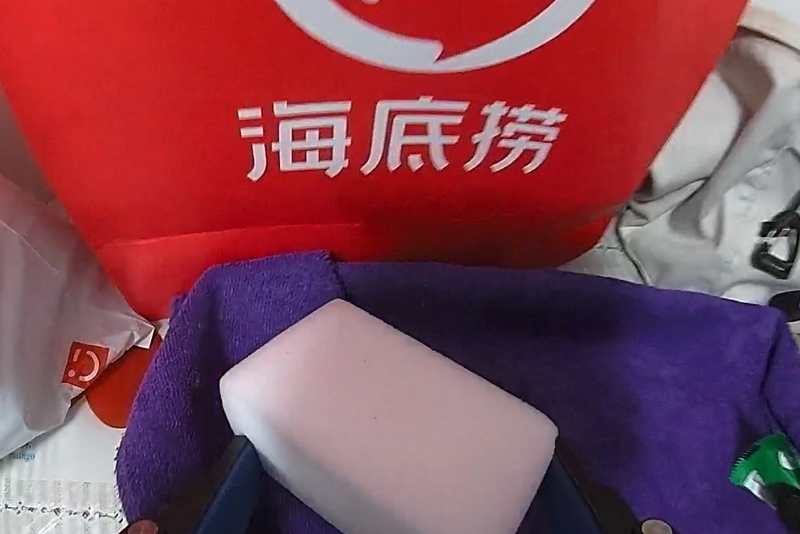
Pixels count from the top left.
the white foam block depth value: 9.4cm.
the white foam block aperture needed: 5.2cm.
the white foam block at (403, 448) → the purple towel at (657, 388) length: 16.4cm.
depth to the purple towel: 19.2cm.
